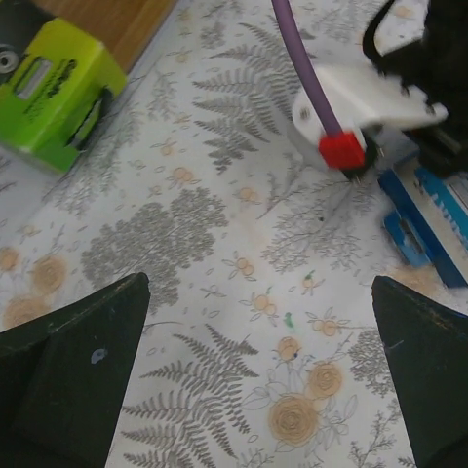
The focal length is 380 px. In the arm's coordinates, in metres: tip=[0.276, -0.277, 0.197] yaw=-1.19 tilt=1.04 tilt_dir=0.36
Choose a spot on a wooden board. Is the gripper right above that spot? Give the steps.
Wooden board: at (125, 24)
Going straight down, the gripper lands at: (254, 293)
Error right in the picture ~ -0.118 m
Error up in the picture ~ 0.235 m
Picture right, in the arm's axes = (cos(yaw), sin(yaw)) = (cos(-1.19), sin(-1.19)) = (0.372, -0.928)
Picture up, in the arm's axes = (-sin(yaw), cos(yaw)) = (0.928, 0.372)
Move = error right * picture right + error up * picture up = -0.118 * (0.372, -0.928) + 0.235 * (0.928, 0.372) = (0.174, 0.197) m
New position = tip + move = (0.276, -0.277) + (0.174, 0.197) = (0.450, -0.080) m
Distance to move = sqrt(0.174**2 + 0.197**2) = 0.263 m
Lined up (within 0.02 m)? 0.263 >= 0.02, so no
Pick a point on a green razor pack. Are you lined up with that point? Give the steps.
Green razor pack: at (40, 82)
Going straight down, the gripper lands at: (254, 293)
Error right in the picture ~ -0.158 m
Error up in the picture ~ 0.148 m
Picture right, in the arm's axes = (cos(yaw), sin(yaw)) = (cos(-1.19), sin(-1.19)) = (0.372, -0.928)
Picture up, in the arm's axes = (-sin(yaw), cos(yaw)) = (0.928, 0.372)
Move = error right * picture right + error up * picture up = -0.158 * (0.372, -0.928) + 0.148 * (0.928, 0.372) = (0.079, 0.202) m
New position = tip + move = (0.276, -0.277) + (0.079, 0.202) = (0.355, -0.075) m
Distance to move = sqrt(0.079**2 + 0.202**2) = 0.217 m
Lined up (within 0.02 m)? 0.217 >= 0.02, so no
